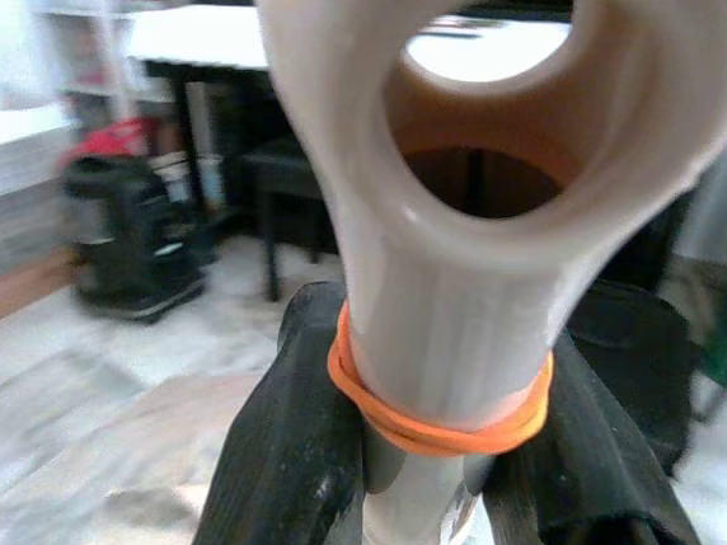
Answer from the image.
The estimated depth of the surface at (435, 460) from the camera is 6 cm.
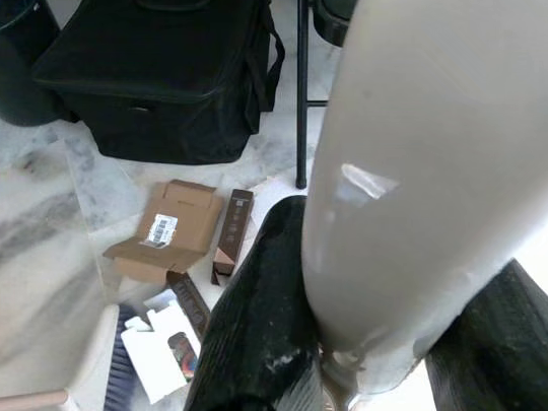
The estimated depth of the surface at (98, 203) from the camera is 91 cm.
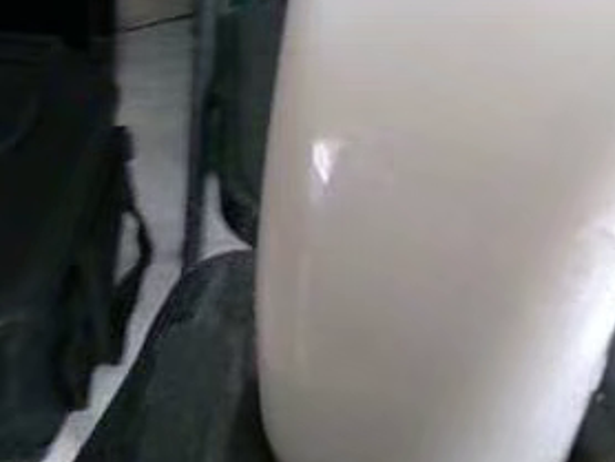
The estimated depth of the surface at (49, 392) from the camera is 87 cm.
